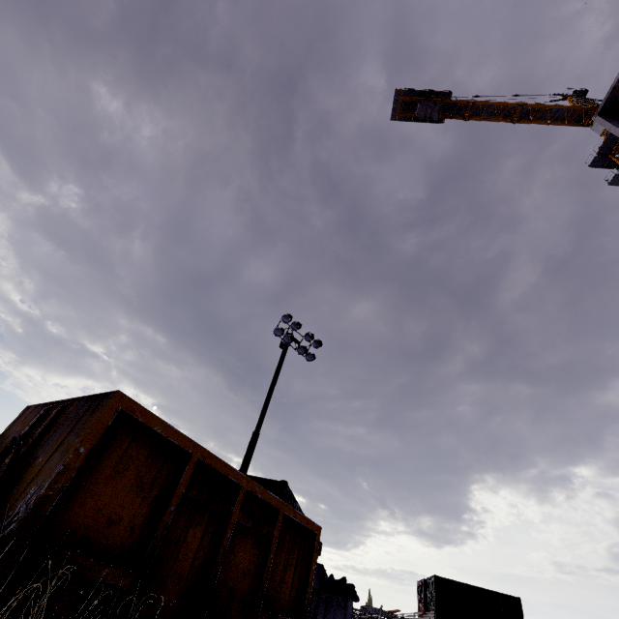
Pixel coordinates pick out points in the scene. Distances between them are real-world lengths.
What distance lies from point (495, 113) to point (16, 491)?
162ft

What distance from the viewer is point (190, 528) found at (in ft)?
9.49

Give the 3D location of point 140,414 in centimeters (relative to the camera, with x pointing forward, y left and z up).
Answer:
(267, 146, -91)

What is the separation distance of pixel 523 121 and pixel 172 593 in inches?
1956

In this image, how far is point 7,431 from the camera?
3.18 metres

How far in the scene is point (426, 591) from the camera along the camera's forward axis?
25.5 metres

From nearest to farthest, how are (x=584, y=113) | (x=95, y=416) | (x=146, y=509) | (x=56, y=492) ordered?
1. (x=56, y=492)
2. (x=95, y=416)
3. (x=146, y=509)
4. (x=584, y=113)

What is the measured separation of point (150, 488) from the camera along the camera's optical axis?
267 centimetres

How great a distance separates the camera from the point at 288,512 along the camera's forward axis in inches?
157

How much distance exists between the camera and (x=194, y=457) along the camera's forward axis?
3.03 metres

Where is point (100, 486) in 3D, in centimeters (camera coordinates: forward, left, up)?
(236, 160, -136)

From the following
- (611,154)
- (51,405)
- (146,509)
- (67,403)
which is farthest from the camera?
(611,154)

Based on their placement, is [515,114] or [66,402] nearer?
[66,402]

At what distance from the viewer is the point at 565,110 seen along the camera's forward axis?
116 ft

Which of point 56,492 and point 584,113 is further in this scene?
point 584,113

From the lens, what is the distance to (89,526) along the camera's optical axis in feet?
7.39

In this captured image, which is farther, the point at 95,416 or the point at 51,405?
the point at 51,405

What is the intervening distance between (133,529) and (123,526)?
101 millimetres

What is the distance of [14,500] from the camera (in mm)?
2139

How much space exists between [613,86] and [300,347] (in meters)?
22.1

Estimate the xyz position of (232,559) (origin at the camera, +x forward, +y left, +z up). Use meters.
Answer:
(3.21, 0.80, -2.59)

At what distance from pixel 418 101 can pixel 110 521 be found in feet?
153

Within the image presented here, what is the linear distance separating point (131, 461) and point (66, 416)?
2.41 feet
